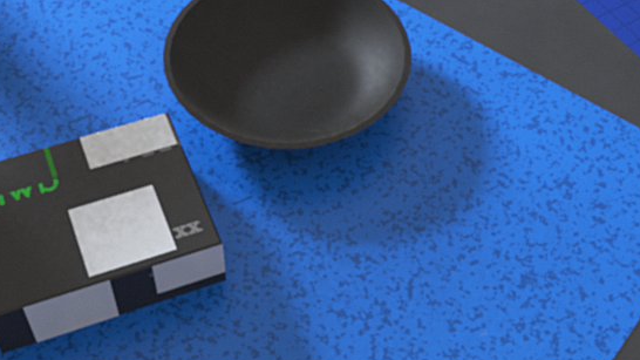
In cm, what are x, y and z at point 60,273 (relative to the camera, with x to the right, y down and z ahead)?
(-9.6, 3.5, 39.2)

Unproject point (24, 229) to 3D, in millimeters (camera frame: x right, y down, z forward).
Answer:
(-113, 19, 404)

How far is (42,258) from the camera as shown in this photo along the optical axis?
39.6 centimetres

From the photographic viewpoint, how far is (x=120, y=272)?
39.3 cm

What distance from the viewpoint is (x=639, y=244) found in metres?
0.438

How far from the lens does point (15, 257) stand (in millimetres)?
396

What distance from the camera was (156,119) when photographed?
43.7 centimetres

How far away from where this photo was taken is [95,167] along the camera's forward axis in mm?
422

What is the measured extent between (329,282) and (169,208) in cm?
7.1

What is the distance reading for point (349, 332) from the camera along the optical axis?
0.411 m

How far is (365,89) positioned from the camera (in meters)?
0.478

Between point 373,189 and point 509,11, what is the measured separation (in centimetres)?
13.0

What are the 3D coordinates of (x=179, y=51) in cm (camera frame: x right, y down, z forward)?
(-6.3, -5.8, 47.5)

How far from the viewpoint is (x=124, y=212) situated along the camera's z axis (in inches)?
16.10
